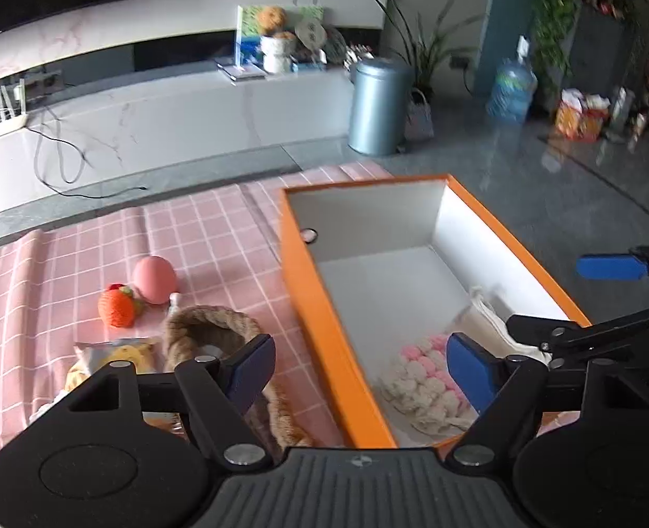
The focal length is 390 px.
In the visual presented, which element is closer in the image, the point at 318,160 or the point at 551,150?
the point at 318,160

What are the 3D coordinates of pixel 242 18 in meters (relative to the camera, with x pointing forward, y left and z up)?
(1.406, 0.377, 1.039)

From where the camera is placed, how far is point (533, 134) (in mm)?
2089

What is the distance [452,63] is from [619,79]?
1.768m

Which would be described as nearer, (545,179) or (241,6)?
(241,6)

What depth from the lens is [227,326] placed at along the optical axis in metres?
0.360

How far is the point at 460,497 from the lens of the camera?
51 millimetres

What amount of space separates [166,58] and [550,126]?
2430mm

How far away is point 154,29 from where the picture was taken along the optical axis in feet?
4.228

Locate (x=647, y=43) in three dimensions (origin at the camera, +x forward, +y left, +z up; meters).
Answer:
(2.626, -3.498, 2.415)

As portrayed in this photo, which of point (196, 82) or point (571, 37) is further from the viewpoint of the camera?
point (571, 37)

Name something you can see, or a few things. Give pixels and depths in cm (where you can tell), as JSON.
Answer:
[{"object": "pink checked cloth", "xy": [20, 316]}, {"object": "cream cloth bag", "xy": [490, 316], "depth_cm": 36.8}, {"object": "brown rope", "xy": [202, 322]}, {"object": "water bottle", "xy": [513, 89]}, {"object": "grey metal bin", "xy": [377, 107], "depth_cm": 148.6}, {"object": "yellow packet", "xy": [123, 354]}]

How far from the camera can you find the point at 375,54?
1791 millimetres

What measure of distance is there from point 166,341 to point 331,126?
1.553 metres

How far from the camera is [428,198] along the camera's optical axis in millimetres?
465

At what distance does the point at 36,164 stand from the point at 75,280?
1.164 meters

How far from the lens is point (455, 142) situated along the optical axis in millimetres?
1826

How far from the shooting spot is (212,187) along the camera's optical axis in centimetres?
138.3
